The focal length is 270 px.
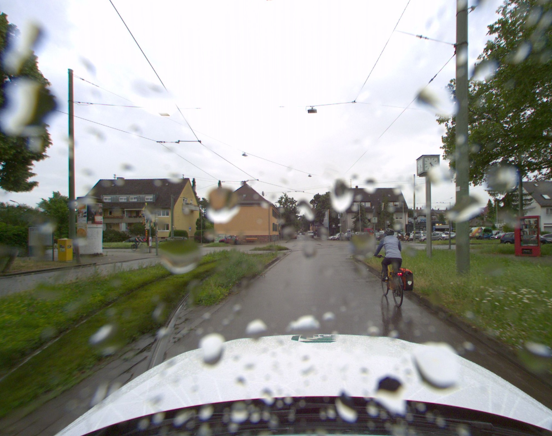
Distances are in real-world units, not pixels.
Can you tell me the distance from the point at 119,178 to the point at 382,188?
63388 mm

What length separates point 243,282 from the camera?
322 inches

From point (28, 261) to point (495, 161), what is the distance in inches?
1102

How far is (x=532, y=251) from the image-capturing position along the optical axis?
12.8 m

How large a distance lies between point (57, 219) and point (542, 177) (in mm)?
66454

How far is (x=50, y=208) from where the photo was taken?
51.4 m

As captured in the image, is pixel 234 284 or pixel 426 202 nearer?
pixel 234 284

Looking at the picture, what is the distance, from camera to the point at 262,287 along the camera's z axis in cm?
769

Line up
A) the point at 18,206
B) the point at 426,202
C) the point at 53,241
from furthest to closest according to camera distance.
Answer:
the point at 18,206 > the point at 53,241 > the point at 426,202

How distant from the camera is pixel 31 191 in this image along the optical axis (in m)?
15.9

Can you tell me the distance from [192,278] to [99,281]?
7.85 ft

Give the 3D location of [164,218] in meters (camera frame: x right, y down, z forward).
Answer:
(-20.86, 0.16, 54.98)

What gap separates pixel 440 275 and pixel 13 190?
64.3 ft

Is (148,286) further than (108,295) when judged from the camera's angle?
Yes

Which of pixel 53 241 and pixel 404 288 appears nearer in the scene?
pixel 404 288

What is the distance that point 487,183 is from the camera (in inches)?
782

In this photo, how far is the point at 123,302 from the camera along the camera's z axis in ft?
20.1

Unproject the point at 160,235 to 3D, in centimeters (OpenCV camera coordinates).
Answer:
(-2163, 342, 5489)

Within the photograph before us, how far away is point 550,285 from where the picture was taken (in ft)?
13.7

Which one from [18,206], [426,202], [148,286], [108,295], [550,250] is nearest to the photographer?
[108,295]

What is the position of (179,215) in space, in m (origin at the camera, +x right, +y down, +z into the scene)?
(-18.77, -0.33, 56.97)

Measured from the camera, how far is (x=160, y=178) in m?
61.6

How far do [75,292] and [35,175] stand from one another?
12.9m
